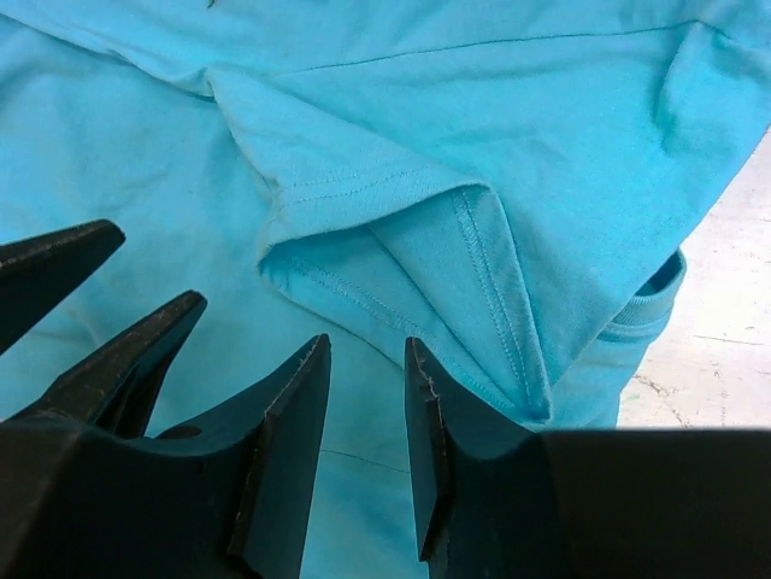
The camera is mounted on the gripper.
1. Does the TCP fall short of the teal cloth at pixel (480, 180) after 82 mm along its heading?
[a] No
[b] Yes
a
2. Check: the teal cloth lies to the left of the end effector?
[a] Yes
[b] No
b
